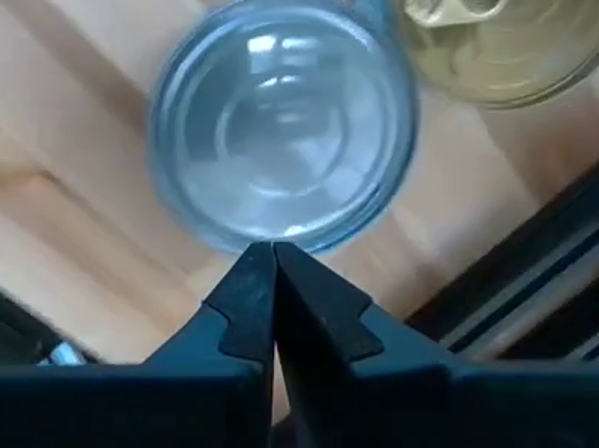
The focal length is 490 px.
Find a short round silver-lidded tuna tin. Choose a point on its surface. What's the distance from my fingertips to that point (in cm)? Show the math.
Where the fingertips would meet: pixel (280, 260), depth ~ 10.9 cm
Short round silver-lidded tuna tin: pixel (285, 115), depth ~ 18.1 cm
Forward = object depth - fingertip depth = 18.1 - 10.9 = 7.2 cm
Right of the fingertips ~ 0.9 cm
Down from the fingertips ~ -4.2 cm
Total distance = sqrt(forward**2 + right**2 + down**2) = sqrt(7.2**2 + 0.9**2 + (-4.2)**2) = 8.4 cm
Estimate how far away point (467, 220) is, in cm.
21.1
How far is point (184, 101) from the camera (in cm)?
17.4
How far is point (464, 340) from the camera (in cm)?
22.5
